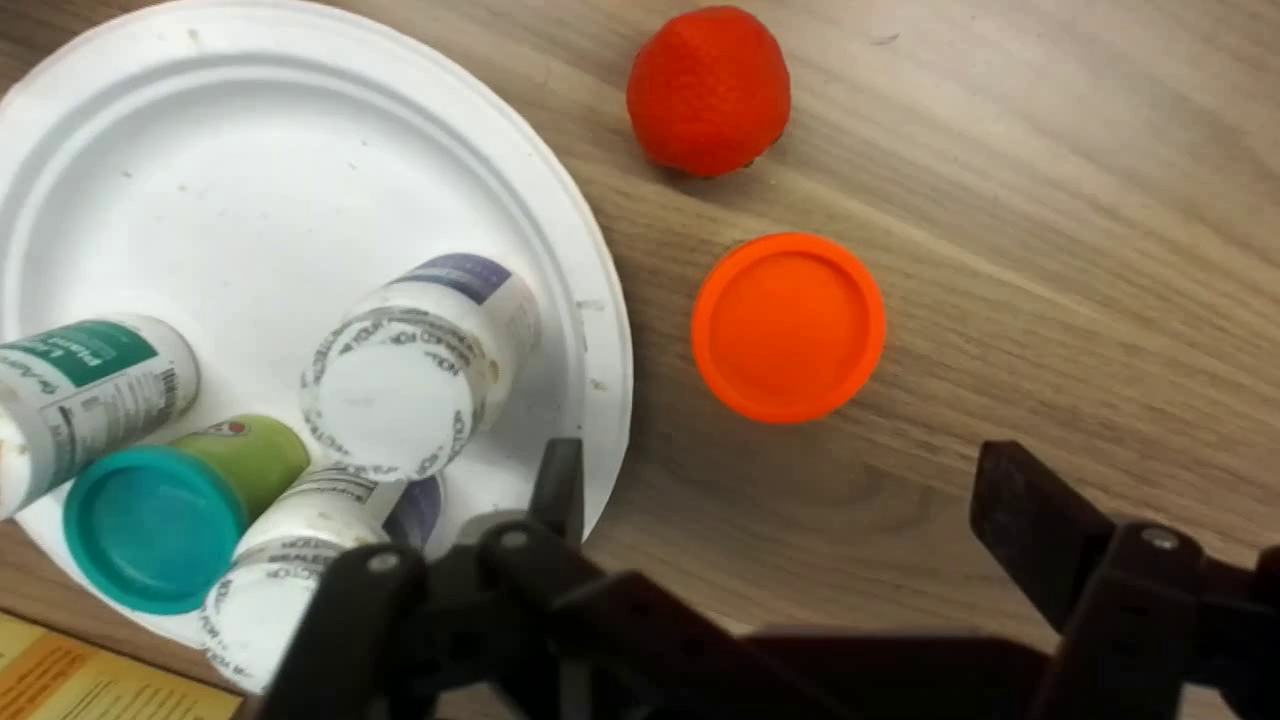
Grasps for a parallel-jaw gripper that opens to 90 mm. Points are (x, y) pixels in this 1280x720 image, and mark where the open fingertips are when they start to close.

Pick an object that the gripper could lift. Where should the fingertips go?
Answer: [[677, 385], [866, 230]]

